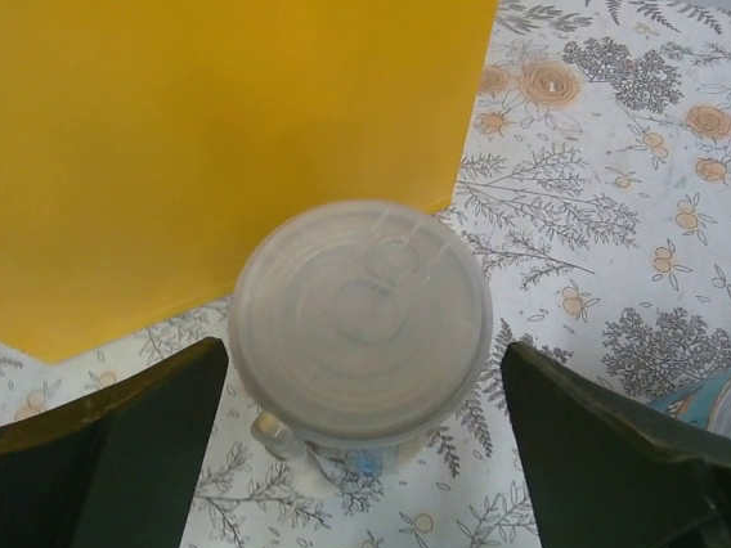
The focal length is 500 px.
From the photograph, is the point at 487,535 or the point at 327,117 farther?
the point at 487,535

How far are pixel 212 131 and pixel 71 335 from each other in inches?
5.60

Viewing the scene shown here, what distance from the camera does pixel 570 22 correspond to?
37.2 centimetres

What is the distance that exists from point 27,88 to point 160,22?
0.040 metres

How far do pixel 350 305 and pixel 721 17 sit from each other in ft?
1.353

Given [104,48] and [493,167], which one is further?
[493,167]

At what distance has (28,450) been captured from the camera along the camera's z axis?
0.064 meters

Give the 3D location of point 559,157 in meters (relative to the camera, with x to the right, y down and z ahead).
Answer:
(0.123, -0.074, 0.318)

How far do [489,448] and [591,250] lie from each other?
205 millimetres

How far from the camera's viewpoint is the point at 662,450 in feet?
0.221

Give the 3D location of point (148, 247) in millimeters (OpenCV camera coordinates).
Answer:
(-93, -11, 216)

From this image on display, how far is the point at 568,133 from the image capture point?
32.7 cm

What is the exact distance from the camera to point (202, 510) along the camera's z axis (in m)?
0.098

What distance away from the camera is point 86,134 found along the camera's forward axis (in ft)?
0.510

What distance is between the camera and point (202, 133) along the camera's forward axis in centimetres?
17.5

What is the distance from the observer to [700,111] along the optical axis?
0.332 meters

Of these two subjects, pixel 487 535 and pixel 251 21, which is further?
pixel 487 535

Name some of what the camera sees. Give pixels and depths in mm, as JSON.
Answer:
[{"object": "pale-lidded can", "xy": [359, 319], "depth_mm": 123}]
